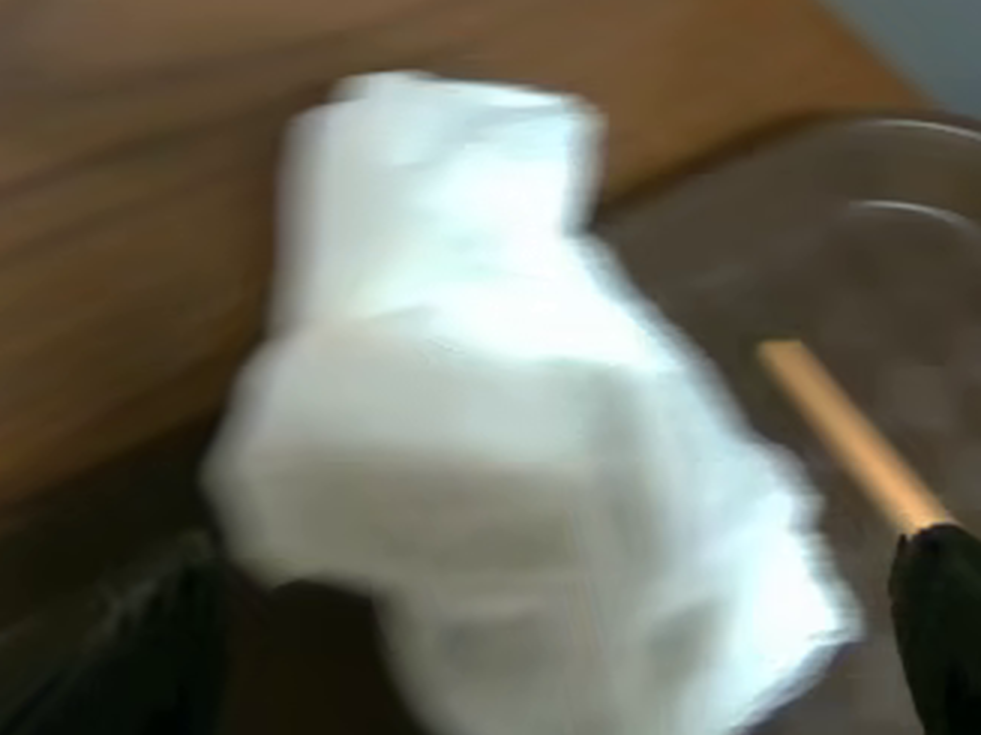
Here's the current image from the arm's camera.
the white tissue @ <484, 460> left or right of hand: left
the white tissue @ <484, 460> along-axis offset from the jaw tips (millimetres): 49
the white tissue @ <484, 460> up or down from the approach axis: down
